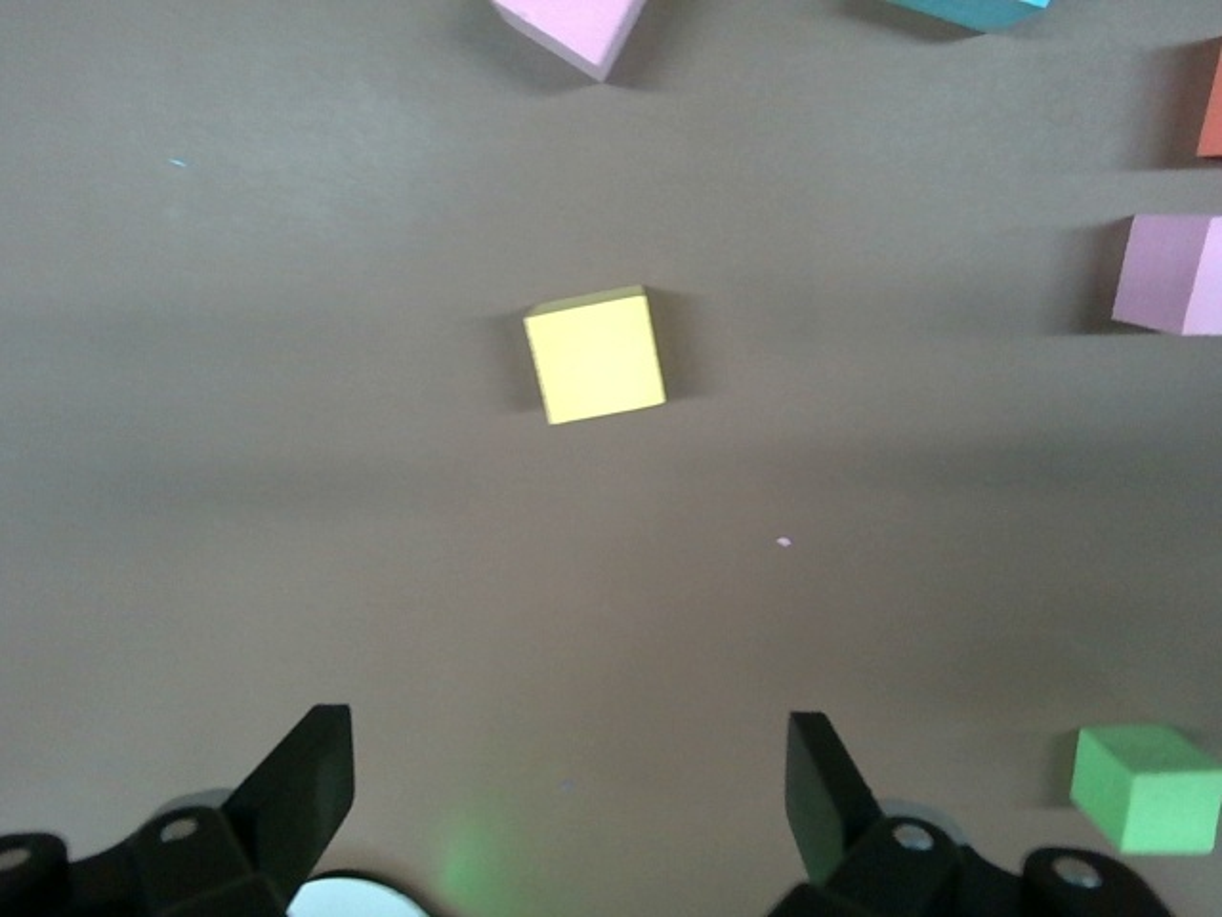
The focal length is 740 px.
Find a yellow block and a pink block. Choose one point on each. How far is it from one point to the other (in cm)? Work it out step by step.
Yellow block: pixel (592, 342), depth ≈ 39.5 cm
Pink block: pixel (1169, 291), depth ≈ 39.5 cm
Gap in the image plane ≈ 31.2 cm
Depth gap = 39.5 - 39.5 = 0.0 cm
Straight-line distance = sqrt(gap in the image plane^2 + depth gap^2) = sqrt(31.2^2 + 0.0^2) = 31.2 cm
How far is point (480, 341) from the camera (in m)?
0.456
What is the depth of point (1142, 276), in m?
0.415
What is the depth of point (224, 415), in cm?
47.6
